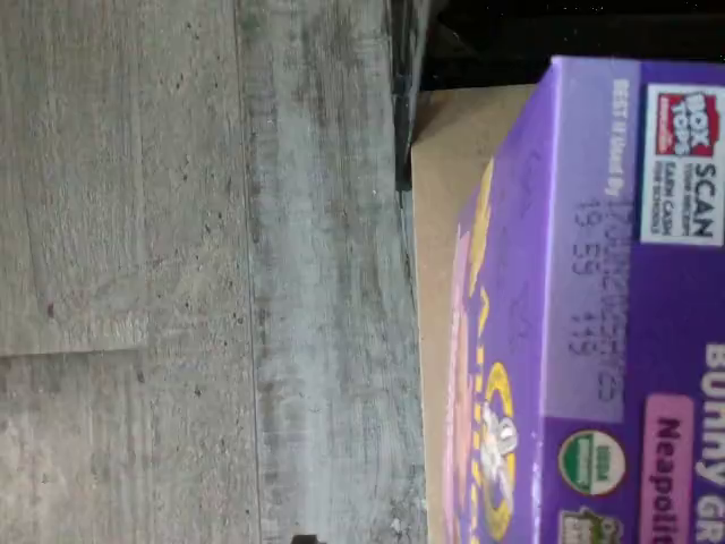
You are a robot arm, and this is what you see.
> How far off is the tan bottom shelf at (436,204) from whoever took this picture in meters? Reply in plain English.
Along the camera's viewing axis, the tan bottom shelf at (436,204) is 0.309 m out.
> Looking at this photo, what's the depth of the purple box at (613,340) in meters? Reply in plain English.
The distance from the camera to the purple box at (613,340) is 0.105 m.
> Give me the range from the camera to the surface at (664,164). (Unit: meters) Reply in plain English.
Along the camera's viewing axis, the surface at (664,164) is 0.106 m out.
> Tell me the distance from the viewpoint to the surface at (248,524). (Unit: meters) Reply in plain English.
From the lens, the surface at (248,524) is about 0.374 m away.
> Tell me the distance from the viewpoint to the surface at (599,513). (Unit: meters) Reply in plain English.
Along the camera's viewing axis, the surface at (599,513) is 0.105 m out.
> From this vantage point, how far off is the surface at (698,164) in meters? Reply in plain English.
From the viewpoint of this photo, the surface at (698,164) is 0.105 m away.
> please estimate depth for the surface at (639,215)
(Unit: meters) Reply in plain English.
From the look of it, the surface at (639,215) is 0.106 m from the camera.
